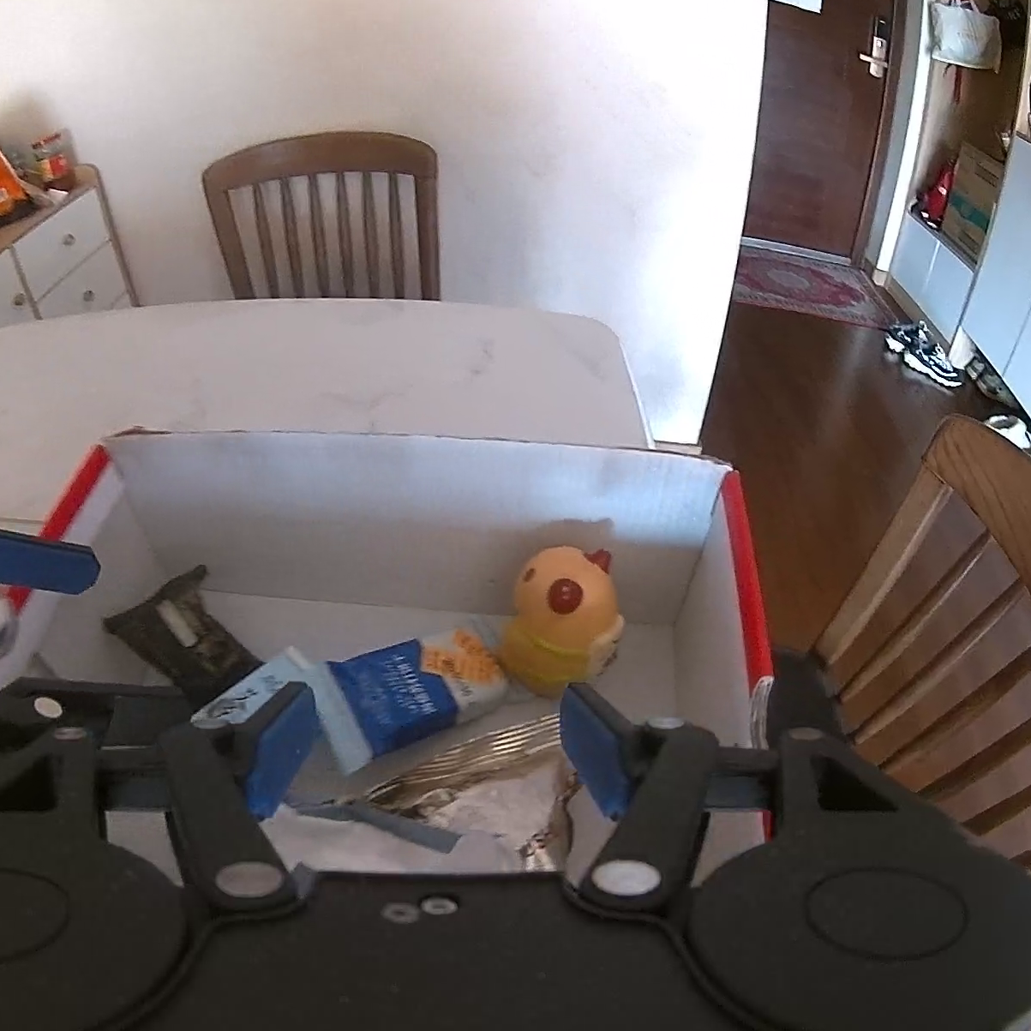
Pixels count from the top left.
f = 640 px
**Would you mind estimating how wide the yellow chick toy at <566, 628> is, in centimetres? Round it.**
Approximately 4cm.

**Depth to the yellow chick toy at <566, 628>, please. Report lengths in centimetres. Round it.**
The depth is 24cm.

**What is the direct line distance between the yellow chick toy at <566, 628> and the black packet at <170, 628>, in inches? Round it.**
Around 7in, point to point.

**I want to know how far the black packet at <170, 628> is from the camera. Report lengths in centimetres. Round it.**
It's 27cm away.

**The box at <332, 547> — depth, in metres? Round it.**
Its depth is about 0.29m.

